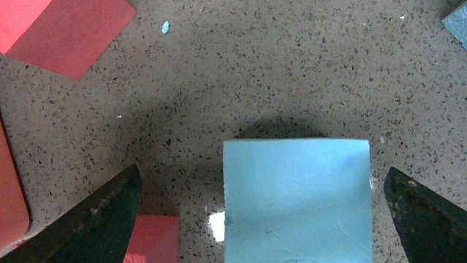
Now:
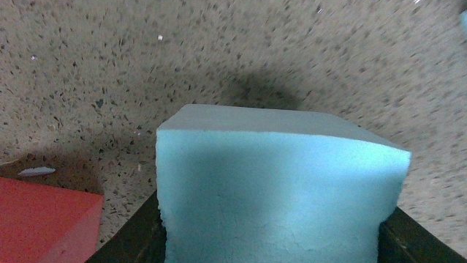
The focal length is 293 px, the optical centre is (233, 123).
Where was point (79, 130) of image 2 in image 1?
[155, 165]
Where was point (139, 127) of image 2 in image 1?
[200, 156]
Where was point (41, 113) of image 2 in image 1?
[126, 156]
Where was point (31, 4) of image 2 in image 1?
[114, 79]
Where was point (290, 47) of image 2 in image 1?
[308, 74]
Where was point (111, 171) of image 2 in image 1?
[183, 195]
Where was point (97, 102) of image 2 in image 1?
[166, 141]
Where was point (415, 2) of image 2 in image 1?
[401, 19]
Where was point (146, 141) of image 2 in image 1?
[207, 166]
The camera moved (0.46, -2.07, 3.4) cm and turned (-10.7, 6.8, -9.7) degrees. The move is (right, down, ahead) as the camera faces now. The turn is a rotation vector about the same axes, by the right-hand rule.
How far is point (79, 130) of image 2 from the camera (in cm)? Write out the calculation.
Same point in image 1: (155, 165)
Lens distortion: small
Without the rotation = (155, 165) rotated by (10.7, -6.8, 9.7) degrees = (115, 94)
Parallax in x = 115 − 79 = 36 px
Pixels from centre = 115 − 233 = -118 px
Depth = (focal length × move right − pixels from centre × move ahead) / parallax = (293 × 0.46 − (-118) × 3.4) / 36 = (134.78 − (-401.2)) / 36 = 535.98 / 36 = 14.9 cm
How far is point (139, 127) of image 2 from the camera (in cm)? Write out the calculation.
Same point in image 1: (200, 156)
Lens distortion: small
Without the rotation = (200, 156) rotated by (10.7, -6.8, 9.7) degrees = (164, 92)
Parallax in y = 92 − 127 = -35 px
Pixels from centre = 92 − 123 = -31 px
Depth = (focal length × move down − pixels from centre × move ahead) / parallax = (293 × (-2.07) − (-31) × 3.4) / (-35) = (-606.51 − (-105.4)) / (-35) = -501.11 / (-35) = 14.3 cm
